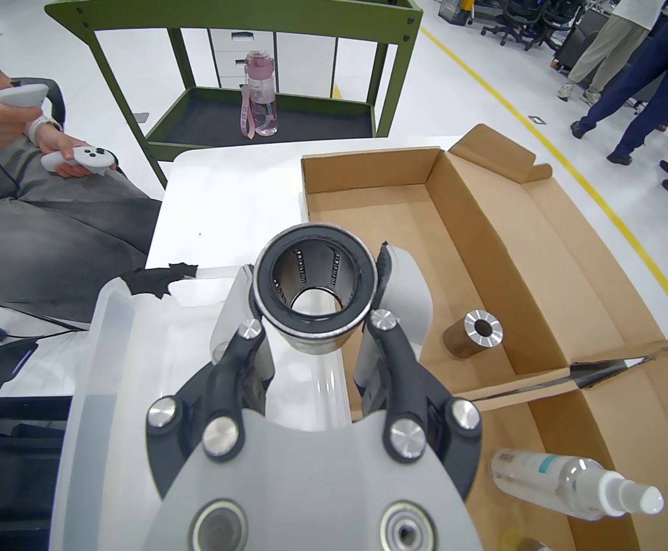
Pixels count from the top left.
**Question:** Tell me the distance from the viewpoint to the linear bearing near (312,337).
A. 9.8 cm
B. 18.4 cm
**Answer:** A.

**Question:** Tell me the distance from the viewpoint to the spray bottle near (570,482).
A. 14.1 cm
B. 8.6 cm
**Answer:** A.

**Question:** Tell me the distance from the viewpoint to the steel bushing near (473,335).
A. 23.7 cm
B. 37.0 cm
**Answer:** A.

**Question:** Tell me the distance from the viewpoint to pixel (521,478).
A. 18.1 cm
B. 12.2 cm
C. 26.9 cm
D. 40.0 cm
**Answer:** A.

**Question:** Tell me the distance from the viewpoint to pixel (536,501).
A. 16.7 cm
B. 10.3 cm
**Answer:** A.

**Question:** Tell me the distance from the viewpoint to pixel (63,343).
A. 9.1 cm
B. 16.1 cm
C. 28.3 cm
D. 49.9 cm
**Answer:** D.

